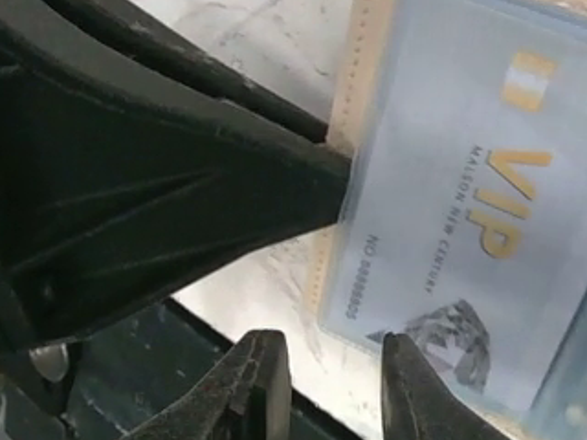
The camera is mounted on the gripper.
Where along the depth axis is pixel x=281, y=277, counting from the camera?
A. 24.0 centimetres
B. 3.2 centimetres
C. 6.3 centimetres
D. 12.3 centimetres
A.
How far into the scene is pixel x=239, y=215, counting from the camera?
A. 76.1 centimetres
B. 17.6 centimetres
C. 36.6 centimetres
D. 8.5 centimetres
B.
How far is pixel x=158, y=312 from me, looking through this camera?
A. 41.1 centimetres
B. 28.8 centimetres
B.
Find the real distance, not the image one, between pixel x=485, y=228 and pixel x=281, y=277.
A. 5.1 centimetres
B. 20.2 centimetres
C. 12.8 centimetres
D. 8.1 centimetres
D.
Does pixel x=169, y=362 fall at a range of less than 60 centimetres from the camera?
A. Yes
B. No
A.
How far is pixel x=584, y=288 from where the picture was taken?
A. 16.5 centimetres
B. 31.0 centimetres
A.
